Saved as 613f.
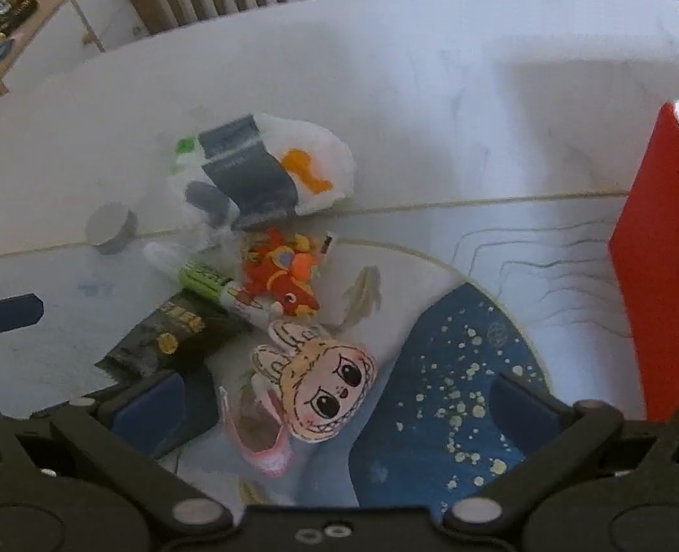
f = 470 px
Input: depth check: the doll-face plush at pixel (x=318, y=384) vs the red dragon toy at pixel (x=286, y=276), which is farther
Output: The red dragon toy
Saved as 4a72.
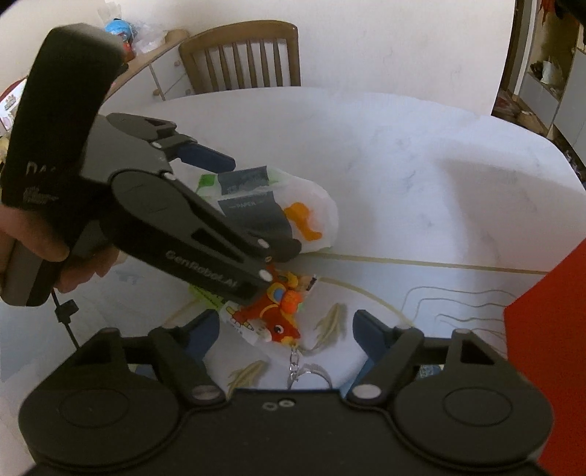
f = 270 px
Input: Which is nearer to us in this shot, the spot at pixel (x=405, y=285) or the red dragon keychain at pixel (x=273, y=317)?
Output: The red dragon keychain at pixel (x=273, y=317)
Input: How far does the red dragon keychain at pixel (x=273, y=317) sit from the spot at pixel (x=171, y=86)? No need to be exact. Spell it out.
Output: Ninety-four centimetres
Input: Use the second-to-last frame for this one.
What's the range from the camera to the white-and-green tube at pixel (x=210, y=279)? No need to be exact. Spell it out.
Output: Twenty-six centimetres
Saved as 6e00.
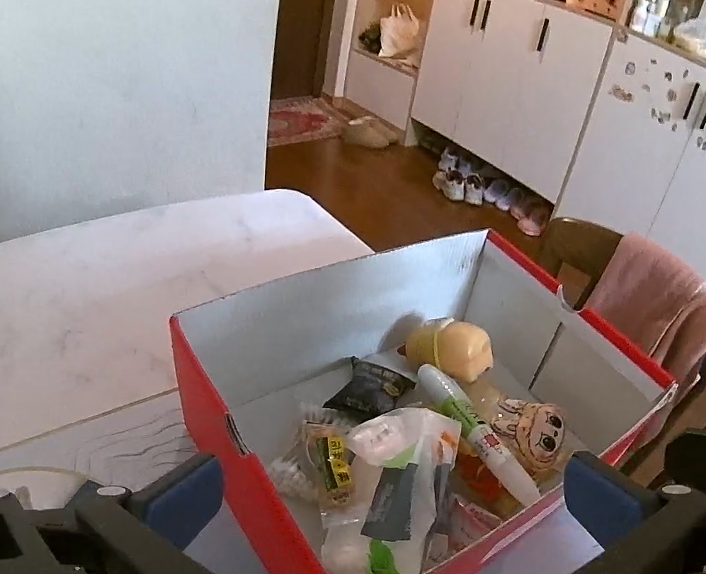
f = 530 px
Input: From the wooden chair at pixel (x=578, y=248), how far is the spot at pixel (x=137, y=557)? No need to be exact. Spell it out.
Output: Seventy-two centimetres
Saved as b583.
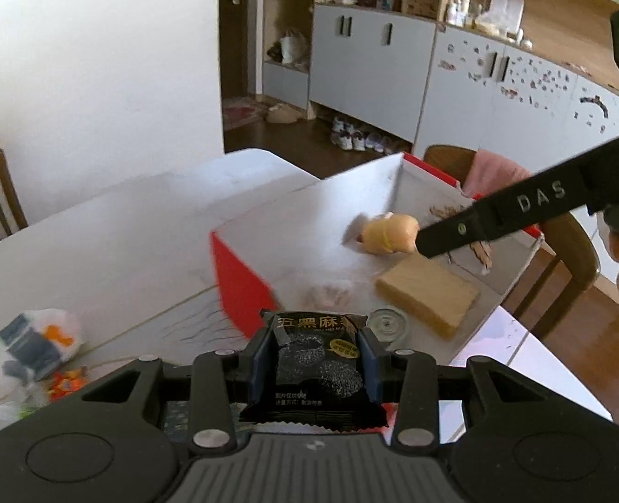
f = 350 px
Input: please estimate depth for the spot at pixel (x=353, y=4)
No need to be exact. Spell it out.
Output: Two hundred three centimetres
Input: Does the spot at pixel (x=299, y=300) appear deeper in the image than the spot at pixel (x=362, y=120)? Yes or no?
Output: No
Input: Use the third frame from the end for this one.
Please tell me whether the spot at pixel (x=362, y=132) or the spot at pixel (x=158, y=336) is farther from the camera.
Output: The spot at pixel (x=362, y=132)
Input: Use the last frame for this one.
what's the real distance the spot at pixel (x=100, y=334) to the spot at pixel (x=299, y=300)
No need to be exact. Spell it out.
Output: Twenty-three centimetres
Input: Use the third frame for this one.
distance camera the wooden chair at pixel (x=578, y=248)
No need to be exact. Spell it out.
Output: Sixty-nine centimetres
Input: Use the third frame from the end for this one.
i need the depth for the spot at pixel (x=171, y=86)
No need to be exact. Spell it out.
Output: Seventy-six centimetres
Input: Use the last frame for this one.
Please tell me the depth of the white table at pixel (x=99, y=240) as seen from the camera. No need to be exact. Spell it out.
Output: Forty-three centimetres
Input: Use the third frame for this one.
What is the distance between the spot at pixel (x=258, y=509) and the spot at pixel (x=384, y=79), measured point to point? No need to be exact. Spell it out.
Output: Two hundred eighty-three centimetres
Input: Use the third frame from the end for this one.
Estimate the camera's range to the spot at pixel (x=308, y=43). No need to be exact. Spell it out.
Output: Seventy-seven centimetres
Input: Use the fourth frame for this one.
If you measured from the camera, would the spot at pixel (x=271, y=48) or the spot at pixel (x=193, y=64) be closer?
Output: The spot at pixel (x=193, y=64)
